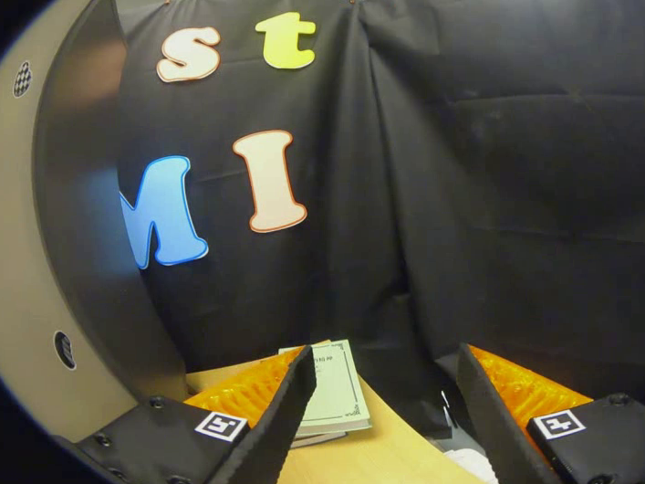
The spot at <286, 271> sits 0.811 meters from the camera.
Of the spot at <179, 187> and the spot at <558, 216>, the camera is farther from the spot at <179, 187>.
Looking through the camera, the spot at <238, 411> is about 0.091 meters away.
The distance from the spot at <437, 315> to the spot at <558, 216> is 0.444 meters.
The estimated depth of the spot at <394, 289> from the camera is 0.844 meters.
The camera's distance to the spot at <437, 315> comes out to 0.745 meters.
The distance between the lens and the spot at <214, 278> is 0.737 meters.
